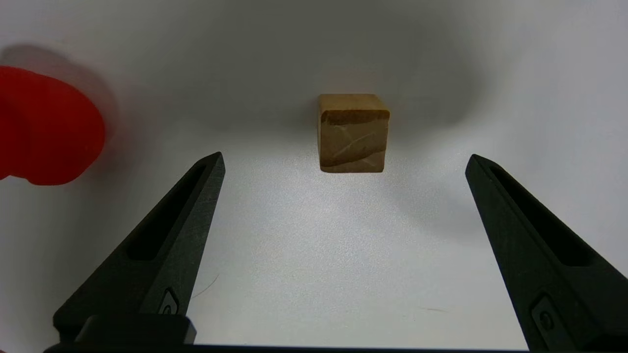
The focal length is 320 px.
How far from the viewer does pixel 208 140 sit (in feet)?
0.474

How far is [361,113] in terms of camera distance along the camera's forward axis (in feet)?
0.383

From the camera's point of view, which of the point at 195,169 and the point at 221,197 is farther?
the point at 221,197

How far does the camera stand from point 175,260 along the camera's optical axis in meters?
0.084

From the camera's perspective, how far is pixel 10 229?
155 millimetres

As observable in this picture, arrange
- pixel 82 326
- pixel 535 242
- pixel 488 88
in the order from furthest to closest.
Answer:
pixel 488 88 > pixel 535 242 > pixel 82 326

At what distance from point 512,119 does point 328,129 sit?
98 millimetres

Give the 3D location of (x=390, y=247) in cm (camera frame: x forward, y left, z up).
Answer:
(18.1, -4.2, -3.8)

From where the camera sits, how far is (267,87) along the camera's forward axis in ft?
0.449

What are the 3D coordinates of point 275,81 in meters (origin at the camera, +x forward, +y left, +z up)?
(0.136, 0.017, 0.042)

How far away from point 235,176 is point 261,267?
0.188ft

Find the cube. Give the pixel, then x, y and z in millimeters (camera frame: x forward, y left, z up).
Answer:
(353, 132), at (120, -14, 18)

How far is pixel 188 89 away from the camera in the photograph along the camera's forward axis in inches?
5.28

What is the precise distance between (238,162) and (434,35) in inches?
4.03

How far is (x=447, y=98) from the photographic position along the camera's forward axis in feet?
0.480

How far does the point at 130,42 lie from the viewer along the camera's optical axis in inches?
4.90

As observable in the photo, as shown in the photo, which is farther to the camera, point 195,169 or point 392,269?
point 392,269

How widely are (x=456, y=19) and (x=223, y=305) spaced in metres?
0.189
